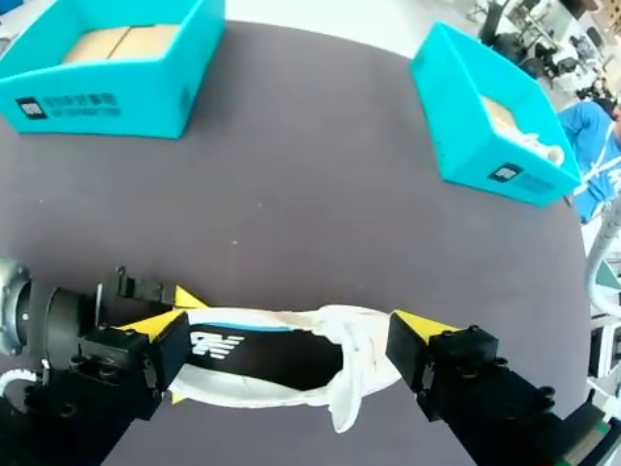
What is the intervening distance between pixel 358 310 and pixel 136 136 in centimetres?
37.5

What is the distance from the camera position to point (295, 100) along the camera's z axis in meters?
0.401

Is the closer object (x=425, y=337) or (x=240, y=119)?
(x=425, y=337)

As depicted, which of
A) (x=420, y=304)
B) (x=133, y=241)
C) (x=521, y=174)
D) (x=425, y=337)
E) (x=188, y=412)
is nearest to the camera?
(x=425, y=337)

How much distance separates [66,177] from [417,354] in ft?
1.472

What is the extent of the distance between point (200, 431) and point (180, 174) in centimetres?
32.1

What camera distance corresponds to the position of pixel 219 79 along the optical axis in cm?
38.1

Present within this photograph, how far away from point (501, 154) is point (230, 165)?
0.397m

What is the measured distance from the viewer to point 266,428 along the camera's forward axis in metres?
0.261

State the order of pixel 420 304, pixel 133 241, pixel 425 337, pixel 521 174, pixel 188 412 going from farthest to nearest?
pixel 521 174 > pixel 420 304 > pixel 133 241 > pixel 188 412 > pixel 425 337

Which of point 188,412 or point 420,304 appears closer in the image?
point 188,412

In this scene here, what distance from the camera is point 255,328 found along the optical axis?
254 mm

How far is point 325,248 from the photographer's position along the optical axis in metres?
0.342

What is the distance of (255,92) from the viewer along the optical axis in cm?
38.8

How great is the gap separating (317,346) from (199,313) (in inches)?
4.84

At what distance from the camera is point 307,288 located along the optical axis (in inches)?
12.68

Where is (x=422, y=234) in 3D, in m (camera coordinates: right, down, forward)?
(0.165, 0.005, 0.382)

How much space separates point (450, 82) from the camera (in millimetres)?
377

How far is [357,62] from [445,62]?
0.582 feet

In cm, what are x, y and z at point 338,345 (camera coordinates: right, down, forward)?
(3.1, 11.9, 27.4)

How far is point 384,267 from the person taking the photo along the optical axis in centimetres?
35.4

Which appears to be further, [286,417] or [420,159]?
[420,159]

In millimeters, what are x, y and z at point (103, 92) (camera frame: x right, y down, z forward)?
(-246, -165, 230)
